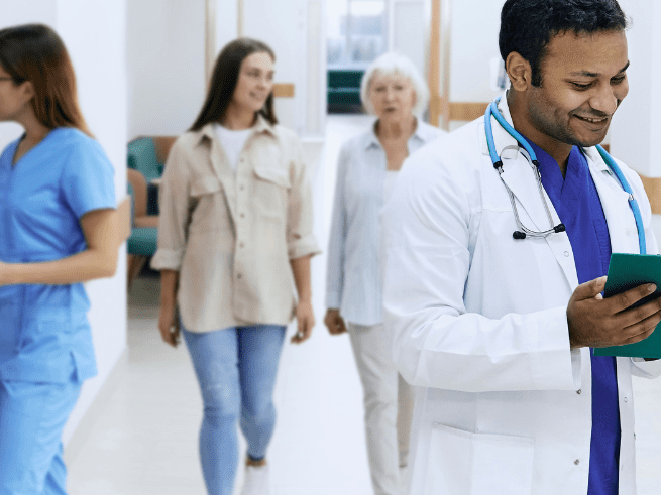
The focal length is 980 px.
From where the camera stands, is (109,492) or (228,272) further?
(109,492)

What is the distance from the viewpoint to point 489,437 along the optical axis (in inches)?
59.9

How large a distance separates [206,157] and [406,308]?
1.77 m

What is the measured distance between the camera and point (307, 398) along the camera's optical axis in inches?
194

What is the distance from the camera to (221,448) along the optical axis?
318cm

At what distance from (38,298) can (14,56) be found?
61 centimetres

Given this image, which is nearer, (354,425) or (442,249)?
(442,249)

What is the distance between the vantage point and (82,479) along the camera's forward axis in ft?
12.6

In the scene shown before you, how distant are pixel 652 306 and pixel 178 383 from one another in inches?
157

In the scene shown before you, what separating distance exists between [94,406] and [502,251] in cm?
324

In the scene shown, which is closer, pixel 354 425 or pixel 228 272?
pixel 228 272

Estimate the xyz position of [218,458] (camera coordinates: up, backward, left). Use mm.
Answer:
(-673, -3187, 357)

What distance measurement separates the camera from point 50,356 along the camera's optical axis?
2451mm

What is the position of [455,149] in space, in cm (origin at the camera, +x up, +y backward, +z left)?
(16, -158, -20)

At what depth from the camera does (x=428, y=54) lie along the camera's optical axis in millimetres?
14312

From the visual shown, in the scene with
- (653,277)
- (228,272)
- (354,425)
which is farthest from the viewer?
(354,425)

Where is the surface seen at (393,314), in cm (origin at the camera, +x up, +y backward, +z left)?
(-10, -155, -10)

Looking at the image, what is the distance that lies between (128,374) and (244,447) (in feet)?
3.77

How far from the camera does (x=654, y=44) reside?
16.1ft

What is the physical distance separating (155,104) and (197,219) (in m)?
5.55

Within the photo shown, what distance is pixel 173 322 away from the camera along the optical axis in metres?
3.32

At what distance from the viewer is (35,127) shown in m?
2.54

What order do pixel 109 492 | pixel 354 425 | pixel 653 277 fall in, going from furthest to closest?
1. pixel 354 425
2. pixel 109 492
3. pixel 653 277
